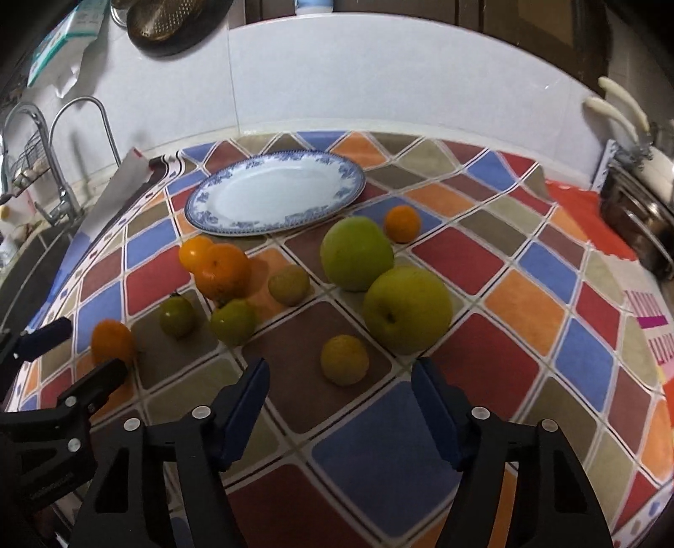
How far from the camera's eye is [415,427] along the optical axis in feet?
0.40

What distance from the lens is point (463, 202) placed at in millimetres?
278

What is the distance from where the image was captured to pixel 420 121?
33.8 cm

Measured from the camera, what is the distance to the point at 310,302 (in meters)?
0.18

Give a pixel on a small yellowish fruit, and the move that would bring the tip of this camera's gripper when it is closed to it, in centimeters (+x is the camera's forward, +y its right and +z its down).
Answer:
[344,358], offset (-0.1, 0.1, -0.1)

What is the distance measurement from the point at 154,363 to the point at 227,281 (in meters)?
0.08

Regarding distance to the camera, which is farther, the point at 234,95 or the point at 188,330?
the point at 234,95

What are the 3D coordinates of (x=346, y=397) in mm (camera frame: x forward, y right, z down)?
(134, 3, 59)

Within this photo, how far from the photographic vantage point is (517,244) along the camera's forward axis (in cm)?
22.6

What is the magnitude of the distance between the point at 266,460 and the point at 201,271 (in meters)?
0.12

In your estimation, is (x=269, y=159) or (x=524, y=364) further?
(x=269, y=159)

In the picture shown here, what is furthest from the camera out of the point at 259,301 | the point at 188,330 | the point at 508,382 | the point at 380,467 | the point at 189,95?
the point at 189,95

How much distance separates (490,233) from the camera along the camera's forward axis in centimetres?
23.6

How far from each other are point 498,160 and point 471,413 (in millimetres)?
416

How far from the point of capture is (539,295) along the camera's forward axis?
180 mm

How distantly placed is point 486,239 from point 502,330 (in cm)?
11.1

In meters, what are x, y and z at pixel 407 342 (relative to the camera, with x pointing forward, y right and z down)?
(0.129, 0.034, 0.027)

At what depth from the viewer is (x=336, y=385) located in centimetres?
13.9
